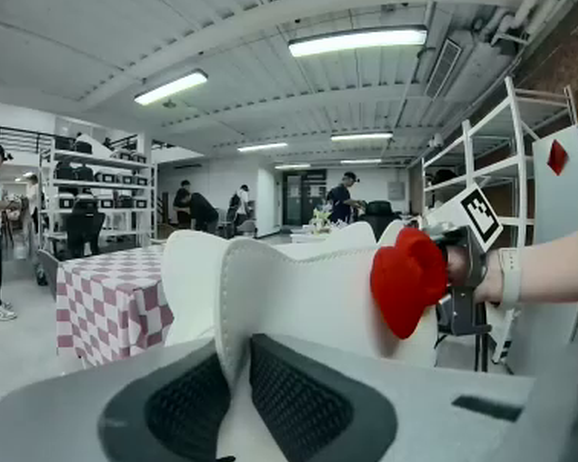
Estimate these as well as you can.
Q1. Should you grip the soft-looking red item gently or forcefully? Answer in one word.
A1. Gently

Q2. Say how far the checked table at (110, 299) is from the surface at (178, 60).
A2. Roughly 8.6 feet

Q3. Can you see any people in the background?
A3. Yes, several people.

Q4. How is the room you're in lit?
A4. It is brightly lit by long fluorescent-style lights on the ceiling.

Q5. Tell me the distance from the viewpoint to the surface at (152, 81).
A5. Roughly 8.6 feet

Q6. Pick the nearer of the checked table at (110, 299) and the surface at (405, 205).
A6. The checked table at (110, 299)

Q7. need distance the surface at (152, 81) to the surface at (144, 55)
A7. Roughly 2.2 feet

